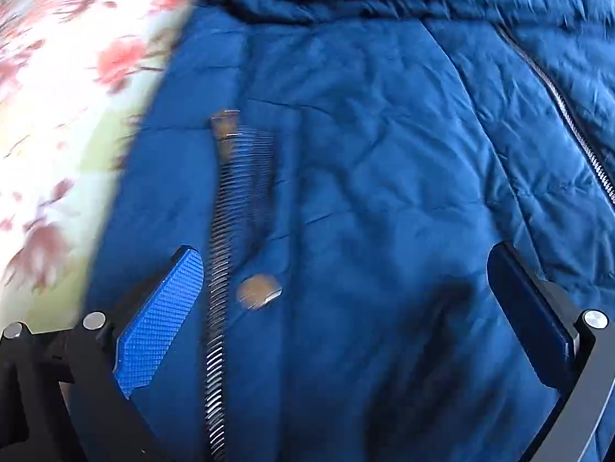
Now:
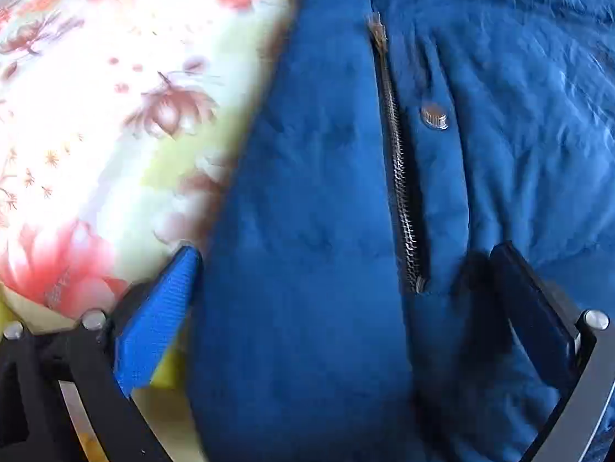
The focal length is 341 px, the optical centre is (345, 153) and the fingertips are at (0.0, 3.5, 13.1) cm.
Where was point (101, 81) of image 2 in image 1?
out of view
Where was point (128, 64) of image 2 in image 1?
[9, 194]
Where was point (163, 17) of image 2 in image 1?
[37, 126]
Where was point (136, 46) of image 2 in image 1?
[13, 172]
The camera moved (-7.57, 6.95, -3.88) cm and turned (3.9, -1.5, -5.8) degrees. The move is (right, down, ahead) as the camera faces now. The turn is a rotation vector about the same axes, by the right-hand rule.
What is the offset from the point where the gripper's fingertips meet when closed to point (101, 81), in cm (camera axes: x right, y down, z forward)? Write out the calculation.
Match in image 1: out of view, so can't triangulate
Depth by eye ≈ 15.7 cm
Right of the camera ≈ -14.2 cm
Down from the camera ≈ -4.2 cm
From the fingertips = (right, down, depth) − fingertips = (-14.2, -4.2, 15.7) − (0.0, 3.5, 13.1) = (-14.2, -7.7, 2.6) cm
Is that point where the fingertips would close? no
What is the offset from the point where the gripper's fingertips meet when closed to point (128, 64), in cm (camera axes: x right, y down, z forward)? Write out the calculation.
Match in image 1: (9, 194)
Lens distortion: too large to triangulate
Depth by eye ≈ 17.4 cm
Right of the camera ≈ -13.4 cm
Down from the camera ≈ -5.5 cm
From the fingertips = (right, down, depth) − fingertips = (-13.4, -5.5, 17.4) − (0.0, 3.5, 13.1) = (-13.4, -9.0, 4.3) cm
Is that point where the fingertips would close? no
